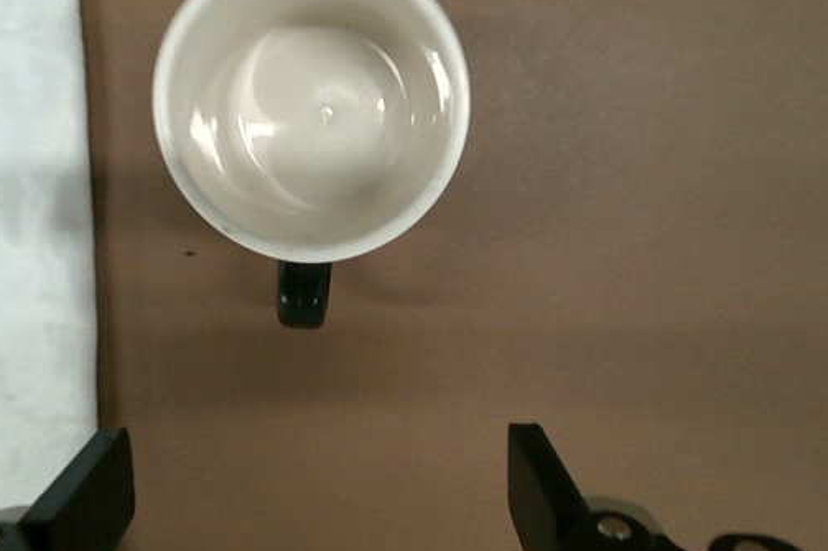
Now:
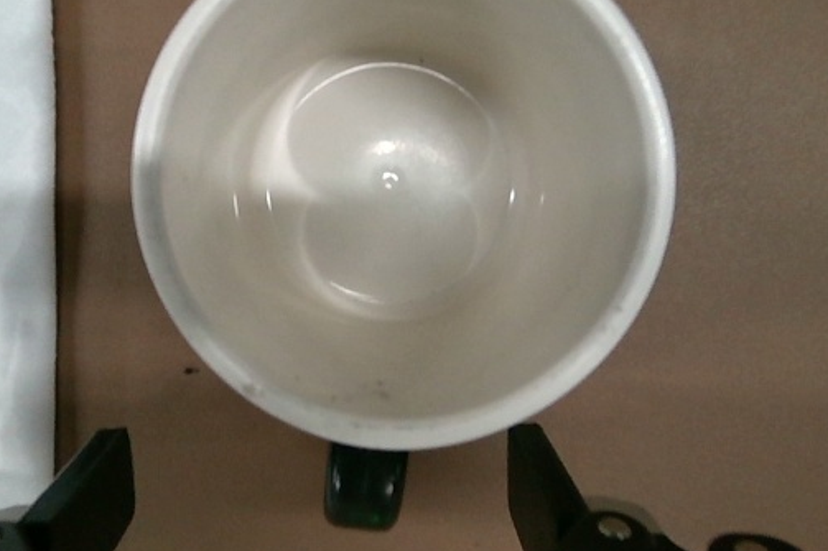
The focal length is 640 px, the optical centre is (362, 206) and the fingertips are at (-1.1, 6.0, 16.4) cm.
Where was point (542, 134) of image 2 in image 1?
[420, 76]
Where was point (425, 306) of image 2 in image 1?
[352, 199]
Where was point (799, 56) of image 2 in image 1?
[616, 18]
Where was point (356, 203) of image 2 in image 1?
[304, 130]
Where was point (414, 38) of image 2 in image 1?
[337, 13]
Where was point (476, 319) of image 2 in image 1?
[382, 203]
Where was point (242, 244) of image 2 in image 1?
[224, 160]
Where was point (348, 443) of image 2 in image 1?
[286, 260]
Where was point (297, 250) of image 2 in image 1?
[264, 165]
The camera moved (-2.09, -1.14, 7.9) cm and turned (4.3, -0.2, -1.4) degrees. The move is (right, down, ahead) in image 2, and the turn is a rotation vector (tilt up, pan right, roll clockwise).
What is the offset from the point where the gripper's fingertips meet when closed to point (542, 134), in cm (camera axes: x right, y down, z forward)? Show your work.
In image 1: (420, 76)
Lens distortion: small
Corrected for the turn = (420, 76) rotated by (-4.3, 0.2, 1.4) degrees = (424, 127)
Parallax in x = 424 − 542 = -118 px
Pixels from centre = 424 − 362 = 62 px
Depth = (focal length × move right − pixels from centre × move ahead) / parallax = (640 × (-2.09) − 62 × 7.9) / (-118) = (-1337.6 − 489.8) / (-118) = -1827.4 / (-118) = 15.5 cm
Right of the camera = (x − centre x) × depth / focal length = (542 − 362) × 15.5 / 640 = 4.4 cm
Down from the camera = (y − centre y) × depth / focal length = (134 − 206) × 15.5 / 640 = -1.7 cm
Offset = (right, down, depth) − fingertips = (4.4, -1.7, 15.5) − (-1.1, 6.0, 16.4) = (5.5, -7.7, -0.9) cm
Between the fingers? no
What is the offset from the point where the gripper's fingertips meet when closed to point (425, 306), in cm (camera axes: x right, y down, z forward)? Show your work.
In image 1: (352, 199)
Lens distortion: small
Corrected for the turn = (352, 199) rotated by (-4.3, 0.2, 1.4) degrees = (354, 247)
Parallax in x = 354 − 425 = -71 px
Pixels from centre = 354 − 362 = -8 px
Depth = (focal length × move right − pixels from centre × move ahead) / parallax = (640 × (-2.09) − (-8) × 7.9) / (-71) = (-1337.6 − (-63.2)) / (-71) = -1274.4 / (-71) = 17.9 cm
Right of the camera = (x − centre x) × depth / focal length = (425 − 362) × 17.9 / 640 = 1.8 cm
Down from the camera = (y − centre y) × depth / focal length = (306 − 206) × 17.9 / 640 = 2.8 cm
Offset = (right, down, depth) − fingertips = (1.8, 2.8, 17.9) − (-1.1, 6.0, 16.4) = (2.9, -3.2, 1.5) cm
Between the fingers? no
